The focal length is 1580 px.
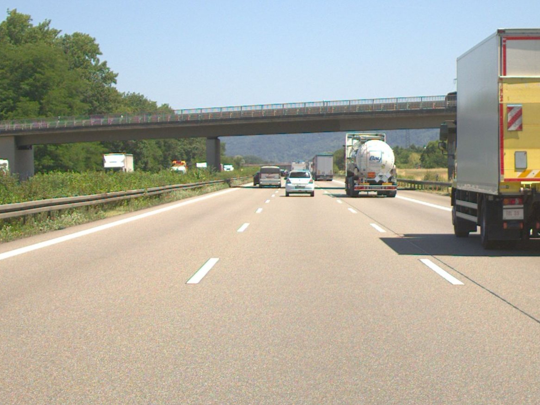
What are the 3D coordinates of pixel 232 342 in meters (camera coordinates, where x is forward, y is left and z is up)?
(13.77, 0.33, -1.21)

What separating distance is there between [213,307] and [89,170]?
39648mm

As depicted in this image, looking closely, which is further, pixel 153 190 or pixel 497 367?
pixel 153 190

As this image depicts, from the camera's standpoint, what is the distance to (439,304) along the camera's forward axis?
17678 millimetres

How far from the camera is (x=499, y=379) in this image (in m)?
11.4

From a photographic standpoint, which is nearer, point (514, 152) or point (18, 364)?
point (18, 364)

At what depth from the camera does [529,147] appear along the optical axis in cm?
2611

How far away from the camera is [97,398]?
10.4 metres

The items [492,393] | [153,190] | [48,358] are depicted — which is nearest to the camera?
[492,393]

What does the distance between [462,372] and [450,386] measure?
0.69 m

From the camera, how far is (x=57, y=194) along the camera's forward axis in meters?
41.6

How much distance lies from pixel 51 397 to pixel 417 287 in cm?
999

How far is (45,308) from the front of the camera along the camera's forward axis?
1699 centimetres

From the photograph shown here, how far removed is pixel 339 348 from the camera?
1335 centimetres

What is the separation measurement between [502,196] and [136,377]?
19.3m

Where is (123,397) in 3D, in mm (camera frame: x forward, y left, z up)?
(10468, 966, -1277)

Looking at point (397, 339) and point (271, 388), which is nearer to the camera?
point (271, 388)

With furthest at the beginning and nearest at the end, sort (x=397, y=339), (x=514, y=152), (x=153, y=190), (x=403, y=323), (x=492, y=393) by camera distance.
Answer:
(x=153, y=190) > (x=514, y=152) > (x=403, y=323) > (x=397, y=339) > (x=492, y=393)

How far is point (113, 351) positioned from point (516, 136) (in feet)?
47.9

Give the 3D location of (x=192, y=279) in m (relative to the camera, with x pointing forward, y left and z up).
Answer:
(21.61, 1.06, -1.04)

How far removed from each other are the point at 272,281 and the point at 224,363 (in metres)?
8.53

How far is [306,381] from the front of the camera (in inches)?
444

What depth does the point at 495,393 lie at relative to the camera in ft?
35.0
